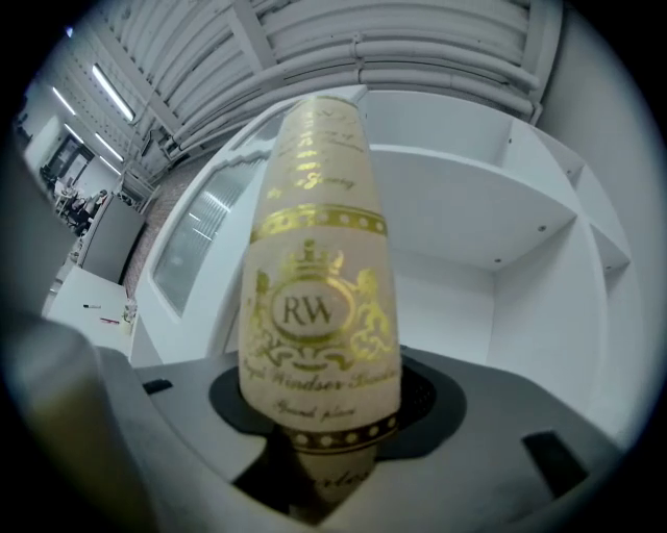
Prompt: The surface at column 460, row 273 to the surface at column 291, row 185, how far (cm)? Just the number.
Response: 39.6

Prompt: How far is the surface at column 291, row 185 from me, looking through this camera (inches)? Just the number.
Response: 2.7

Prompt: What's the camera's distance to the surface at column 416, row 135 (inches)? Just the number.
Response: 13.3

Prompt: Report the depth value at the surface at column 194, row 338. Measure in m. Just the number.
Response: 0.107

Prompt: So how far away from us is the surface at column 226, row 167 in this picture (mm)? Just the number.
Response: 235

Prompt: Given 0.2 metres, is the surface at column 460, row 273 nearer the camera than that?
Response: no

